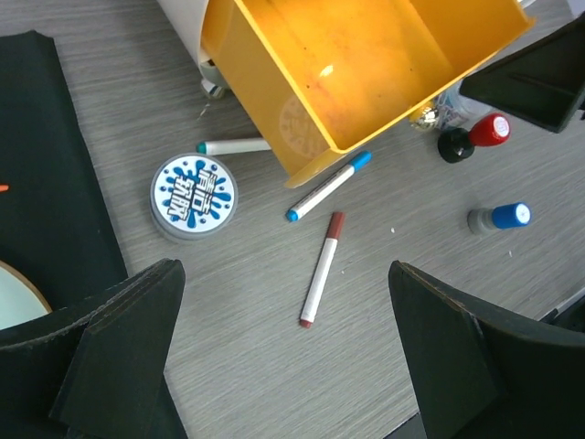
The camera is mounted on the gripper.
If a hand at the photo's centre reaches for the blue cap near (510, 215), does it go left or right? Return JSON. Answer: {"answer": "right"}
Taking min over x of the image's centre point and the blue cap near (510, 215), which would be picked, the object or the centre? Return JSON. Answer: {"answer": "the centre"}
